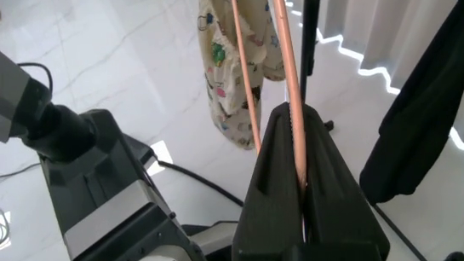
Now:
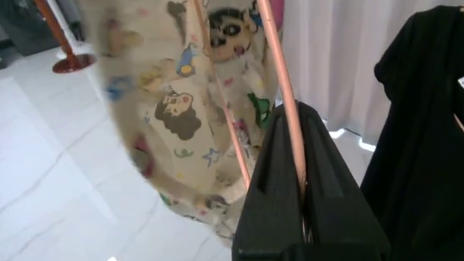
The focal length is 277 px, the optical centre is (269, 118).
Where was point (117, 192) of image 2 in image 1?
[167, 78]
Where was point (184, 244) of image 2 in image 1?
[217, 131]
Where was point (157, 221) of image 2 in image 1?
[198, 108]
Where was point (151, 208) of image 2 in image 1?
[195, 96]
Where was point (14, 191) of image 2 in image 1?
[88, 61]
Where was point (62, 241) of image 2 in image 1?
[123, 108]
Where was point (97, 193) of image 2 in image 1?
[152, 75]
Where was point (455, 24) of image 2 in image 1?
out of view
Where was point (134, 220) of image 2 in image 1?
[179, 103]
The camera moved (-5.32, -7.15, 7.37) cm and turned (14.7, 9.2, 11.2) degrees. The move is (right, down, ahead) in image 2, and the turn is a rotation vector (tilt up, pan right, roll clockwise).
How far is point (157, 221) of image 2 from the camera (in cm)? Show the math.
Same point in image 1: (198, 108)
Lens distortion: small
Without the rotation = (198, 108) rotated by (-14.7, -9.2, -11.2) degrees = (152, 201)
Shift in y = 201 − 221 = -20 px
Pixels from centre = 201 − 118 = 83 px
Depth = (focal length × move down − pixels from centre × move ahead) ÷ shift = (277 × (-7.15) − 83 × 7.37) ÷ (-20) = (-1980.55 − 611.71) ÷ (-20) = -2592.26 ÷ (-20) = 129.6 cm
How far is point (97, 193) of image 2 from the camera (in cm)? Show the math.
Same point in image 1: (152, 75)
Lens distortion: small
Without the rotation = (152, 75) rotated by (-14.7, -9.2, -11.2) degrees = (95, 176)
Shift in y = 176 − 193 = -17 px
Pixels from centre = 176 − 118 = 58 px
Depth = (focal length × move down − pixels from centre × move ahead) ÷ shift = (277 × (-7.15) − 58 × 7.37) ÷ (-17) = (-1980.55 − 427.46) ÷ (-17) = -2408.01 ÷ (-17) = 141.6 cm
